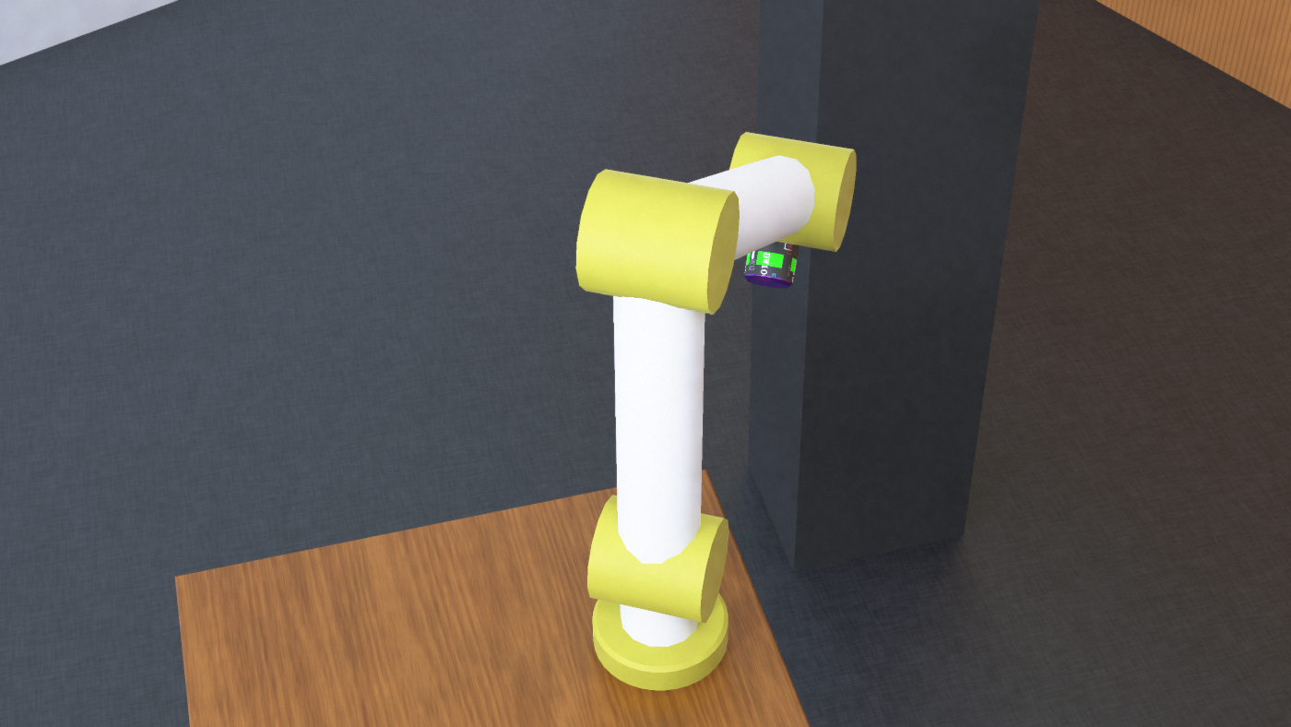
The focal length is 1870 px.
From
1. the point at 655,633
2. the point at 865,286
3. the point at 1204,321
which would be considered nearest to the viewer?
the point at 655,633

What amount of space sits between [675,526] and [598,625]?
0.177 m

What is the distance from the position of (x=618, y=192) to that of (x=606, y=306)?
2.143 metres

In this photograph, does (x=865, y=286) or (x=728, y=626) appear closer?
(x=728, y=626)

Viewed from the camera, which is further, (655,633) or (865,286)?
(865,286)

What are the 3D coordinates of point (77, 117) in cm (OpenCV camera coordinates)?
(-125.0, -54.1, 412.2)

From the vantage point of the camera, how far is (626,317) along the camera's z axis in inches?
59.92

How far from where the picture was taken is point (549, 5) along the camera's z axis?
4.426 metres

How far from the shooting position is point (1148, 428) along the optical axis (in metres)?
3.343

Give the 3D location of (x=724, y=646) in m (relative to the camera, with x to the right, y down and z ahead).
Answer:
(0.075, 0.270, 1.789)

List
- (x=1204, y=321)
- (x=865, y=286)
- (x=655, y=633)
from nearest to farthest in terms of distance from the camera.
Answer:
(x=655, y=633) → (x=865, y=286) → (x=1204, y=321)

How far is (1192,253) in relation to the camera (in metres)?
3.704

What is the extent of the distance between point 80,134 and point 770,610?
1979 millimetres

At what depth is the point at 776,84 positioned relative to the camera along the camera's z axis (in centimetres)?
265.4

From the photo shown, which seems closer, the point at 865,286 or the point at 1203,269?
the point at 865,286

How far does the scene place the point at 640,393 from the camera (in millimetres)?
1563

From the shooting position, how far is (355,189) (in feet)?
12.825

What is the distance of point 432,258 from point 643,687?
2.077 metres

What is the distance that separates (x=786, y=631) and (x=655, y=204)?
1663mm

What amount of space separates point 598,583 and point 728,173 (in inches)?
15.40

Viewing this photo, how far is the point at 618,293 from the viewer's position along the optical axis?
150.1 centimetres

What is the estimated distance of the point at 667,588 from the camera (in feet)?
5.545

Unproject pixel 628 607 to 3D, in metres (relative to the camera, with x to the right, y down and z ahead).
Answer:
(-0.016, 0.228, 1.750)
